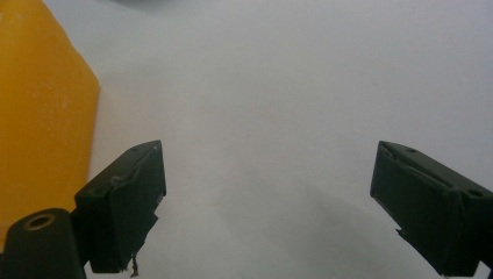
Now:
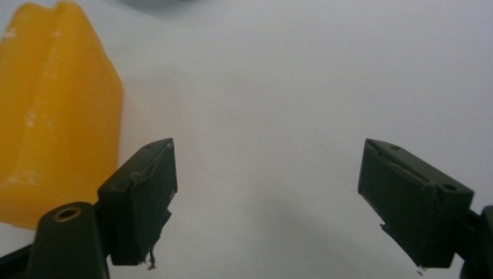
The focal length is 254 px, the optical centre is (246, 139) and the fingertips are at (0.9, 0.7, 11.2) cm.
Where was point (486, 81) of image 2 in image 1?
out of view
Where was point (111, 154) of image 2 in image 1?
[78, 157]
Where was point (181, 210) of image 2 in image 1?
[169, 215]
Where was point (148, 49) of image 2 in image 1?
[128, 43]
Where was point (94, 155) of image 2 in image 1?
[50, 157]
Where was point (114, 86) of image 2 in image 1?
[84, 82]
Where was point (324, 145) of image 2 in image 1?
[325, 141]
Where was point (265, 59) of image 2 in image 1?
[258, 49]
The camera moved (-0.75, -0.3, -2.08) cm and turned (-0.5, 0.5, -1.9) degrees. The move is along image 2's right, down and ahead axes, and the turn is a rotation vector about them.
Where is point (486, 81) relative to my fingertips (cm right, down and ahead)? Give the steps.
In image 1: out of view, so can't triangulate
Depth ~ 20.1 cm
Right of the camera ~ 19.2 cm
Down from the camera ~ -4.6 cm
From the fingertips = (right, down, depth) - fingertips = (19.2, -4.6, 20.1) - (0.9, 0.7, 11.2) = (18.3, -5.3, 8.9) cm
Between the fingers? no
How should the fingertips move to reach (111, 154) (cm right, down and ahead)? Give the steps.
In image 1: (78, 157)
Lens distortion: small
Corrected for the turn = (78, 157) rotated by (0.5, -0.5, 1.9) degrees = (74, 149)
Parallax in x = 74 - 111 = -37 px
Pixels from centre = 74 - 246 = -172 px
Depth = (focal length * move right - pixels from centre * move ahead) / parallax = (254 * (-0.75) - (-172) * (-2.08)) / (-37) = (-190.5 - 357.76) / (-37) = -548.26 / (-37) = 14.8 cm
Right of the camera = (x - centre x) * depth / focal length = (111 - 246) * 14.8 / 254 = -7.9 cm
Down from the camera = (y - centre y) * depth / focal length = (154 - 139) * 14.8 / 254 = 0.9 cm
From the fingertips = (right, down, depth) - fingertips = (-7.9, 0.9, 14.8) - (0.9, 0.7, 11.2) = (-8.8, 0.2, 3.6) cm
Between the fingers? no
